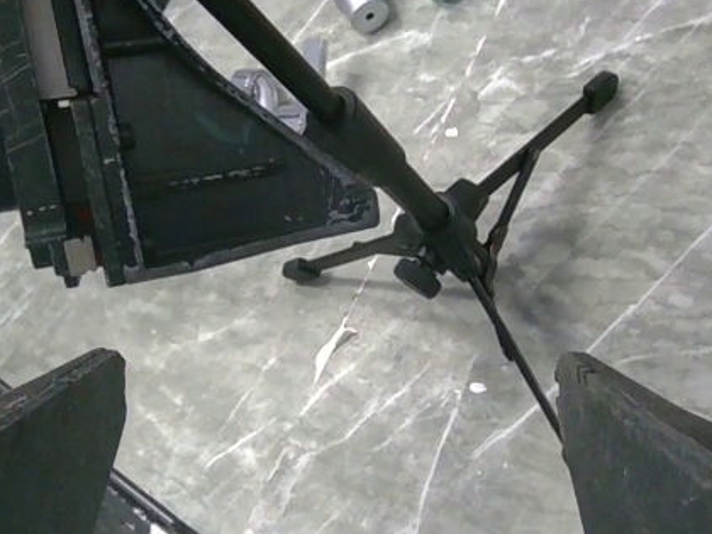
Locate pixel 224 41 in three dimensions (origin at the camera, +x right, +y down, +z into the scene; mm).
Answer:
(-92, -159, 519)

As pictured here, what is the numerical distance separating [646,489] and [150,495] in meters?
0.367

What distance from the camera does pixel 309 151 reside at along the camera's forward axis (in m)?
0.223

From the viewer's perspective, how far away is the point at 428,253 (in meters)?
0.314

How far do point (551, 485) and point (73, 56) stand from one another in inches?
9.90

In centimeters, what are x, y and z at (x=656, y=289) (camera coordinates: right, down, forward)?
(13.4, 1.0, 32.4)

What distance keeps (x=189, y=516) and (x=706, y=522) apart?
359mm

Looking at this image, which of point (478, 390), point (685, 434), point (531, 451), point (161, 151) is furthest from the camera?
point (478, 390)

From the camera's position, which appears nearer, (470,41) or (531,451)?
(531,451)

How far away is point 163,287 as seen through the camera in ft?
1.531

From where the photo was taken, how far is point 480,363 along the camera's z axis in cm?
35.1

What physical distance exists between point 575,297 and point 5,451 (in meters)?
0.283

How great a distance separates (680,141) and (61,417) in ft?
1.019

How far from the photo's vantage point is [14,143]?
0.592 ft

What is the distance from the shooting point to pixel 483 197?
0.334 metres

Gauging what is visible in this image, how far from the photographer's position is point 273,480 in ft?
1.255

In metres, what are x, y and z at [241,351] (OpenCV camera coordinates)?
(-0.065, 0.048, 0.421)

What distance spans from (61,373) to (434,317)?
0.261 m

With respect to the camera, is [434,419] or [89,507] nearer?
[89,507]

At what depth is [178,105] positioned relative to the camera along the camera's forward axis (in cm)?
20.6

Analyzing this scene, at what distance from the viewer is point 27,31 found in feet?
0.599

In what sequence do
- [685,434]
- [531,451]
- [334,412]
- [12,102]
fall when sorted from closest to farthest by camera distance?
[685,434]
[12,102]
[531,451]
[334,412]
